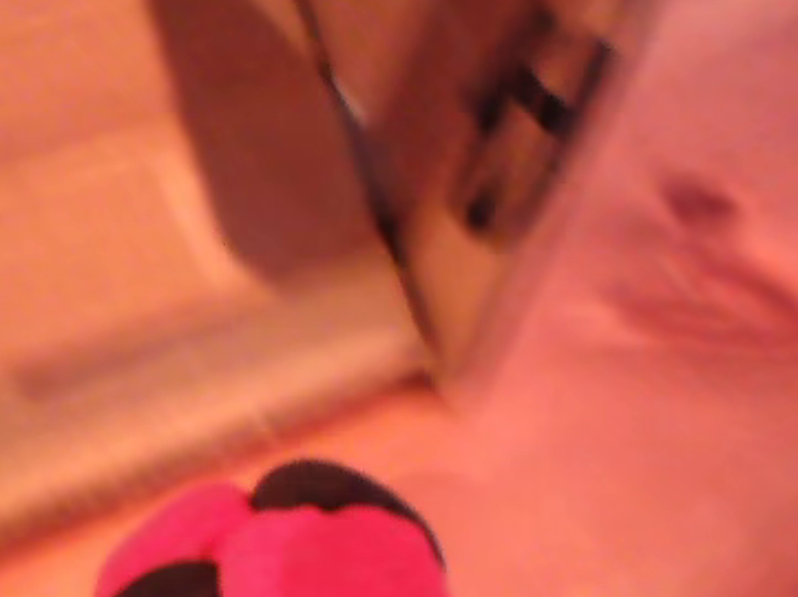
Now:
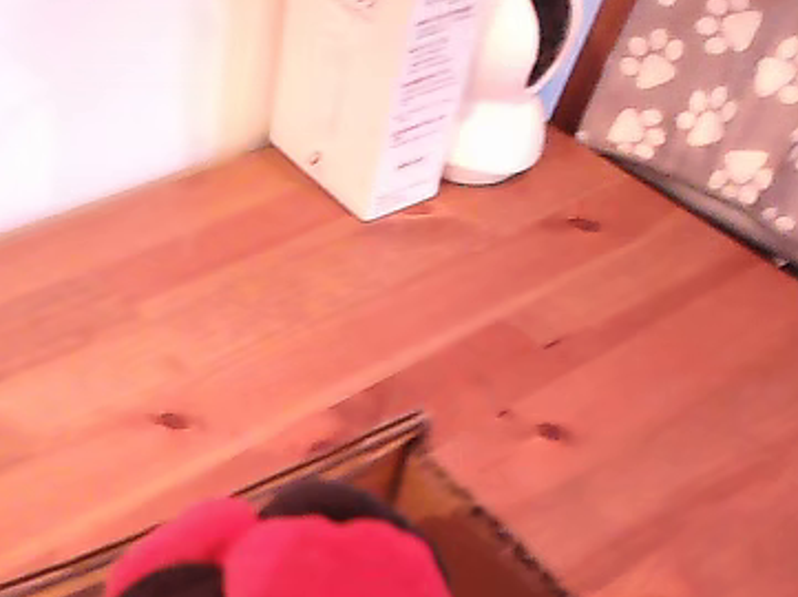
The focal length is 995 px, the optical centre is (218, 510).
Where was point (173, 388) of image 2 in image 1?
out of view
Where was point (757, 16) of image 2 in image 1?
out of view
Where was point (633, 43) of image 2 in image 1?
out of view
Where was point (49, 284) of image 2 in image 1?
out of view
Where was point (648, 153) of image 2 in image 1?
out of view
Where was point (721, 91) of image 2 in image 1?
out of view
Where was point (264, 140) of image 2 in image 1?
out of view
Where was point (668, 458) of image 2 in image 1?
out of view
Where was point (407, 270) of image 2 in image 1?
out of view
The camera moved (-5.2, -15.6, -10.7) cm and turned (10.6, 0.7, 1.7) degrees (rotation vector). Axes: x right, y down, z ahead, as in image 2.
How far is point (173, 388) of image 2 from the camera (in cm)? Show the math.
Match in image 1: out of view, so can't triangulate
Depth: about 45.2 cm
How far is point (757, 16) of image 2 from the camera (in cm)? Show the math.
Match in image 1: out of view, so can't triangulate
Depth: about 52.5 cm
